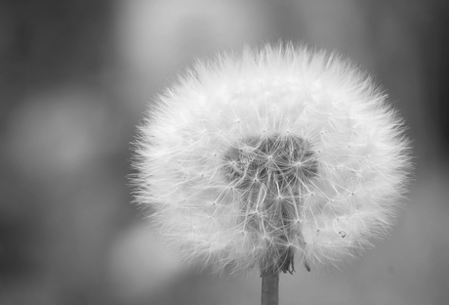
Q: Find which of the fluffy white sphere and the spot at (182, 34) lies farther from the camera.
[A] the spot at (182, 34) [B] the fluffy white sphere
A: A
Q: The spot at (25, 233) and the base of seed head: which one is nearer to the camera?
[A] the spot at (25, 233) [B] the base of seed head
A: B
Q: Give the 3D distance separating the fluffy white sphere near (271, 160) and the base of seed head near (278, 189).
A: 5 mm
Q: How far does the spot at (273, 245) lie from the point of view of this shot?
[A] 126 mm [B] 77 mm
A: A
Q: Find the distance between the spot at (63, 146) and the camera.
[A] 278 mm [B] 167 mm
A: B
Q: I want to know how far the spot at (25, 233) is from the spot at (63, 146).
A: 20 mm
